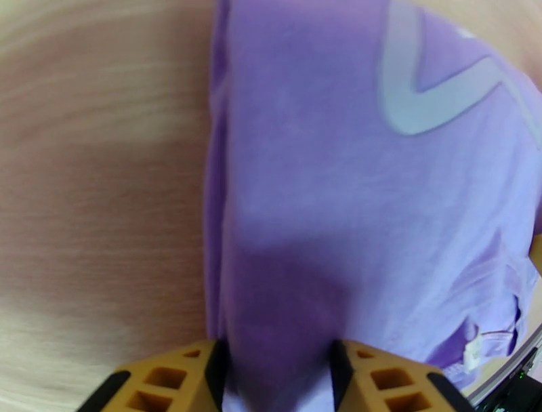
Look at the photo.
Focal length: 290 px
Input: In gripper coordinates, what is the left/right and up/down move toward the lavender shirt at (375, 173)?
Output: 36 mm to the right; 50 mm up
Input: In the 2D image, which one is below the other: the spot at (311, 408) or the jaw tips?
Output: the spot at (311, 408)
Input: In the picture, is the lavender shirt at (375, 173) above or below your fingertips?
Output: above
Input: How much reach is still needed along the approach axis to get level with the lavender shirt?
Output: 40 mm
